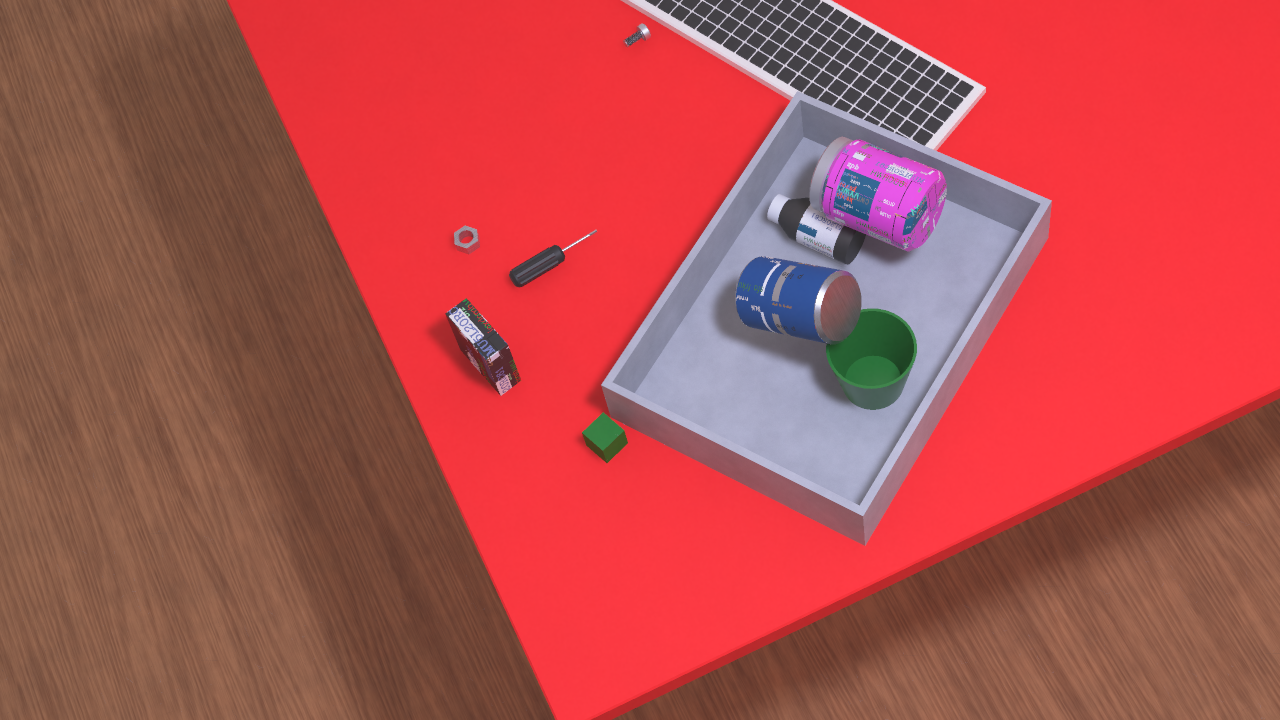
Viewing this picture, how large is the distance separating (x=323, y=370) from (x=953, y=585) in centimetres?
97.3

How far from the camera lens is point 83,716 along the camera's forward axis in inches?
115.15

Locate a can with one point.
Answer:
(798, 299)

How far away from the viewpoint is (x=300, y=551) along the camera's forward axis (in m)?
3.001

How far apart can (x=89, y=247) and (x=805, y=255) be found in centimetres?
144.7

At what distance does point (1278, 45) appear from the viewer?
2320 millimetres

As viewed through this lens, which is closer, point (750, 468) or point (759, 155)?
point (750, 468)

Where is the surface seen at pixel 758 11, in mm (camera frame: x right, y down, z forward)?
(134, -394, 2404)

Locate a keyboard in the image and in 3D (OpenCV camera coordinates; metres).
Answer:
(827, 60), at (0.208, -0.333, 2.362)

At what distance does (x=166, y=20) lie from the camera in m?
3.471

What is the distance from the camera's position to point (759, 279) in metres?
2.122

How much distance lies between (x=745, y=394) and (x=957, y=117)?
1.304 feet

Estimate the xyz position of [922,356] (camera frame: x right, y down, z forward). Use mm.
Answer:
(292, -4, 2195)

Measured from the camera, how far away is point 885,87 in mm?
2339

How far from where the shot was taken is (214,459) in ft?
10.122

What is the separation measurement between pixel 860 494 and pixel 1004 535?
2.649 feet

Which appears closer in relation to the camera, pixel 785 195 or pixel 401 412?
pixel 785 195

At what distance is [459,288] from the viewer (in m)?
2.303

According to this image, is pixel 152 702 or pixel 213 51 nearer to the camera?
pixel 152 702
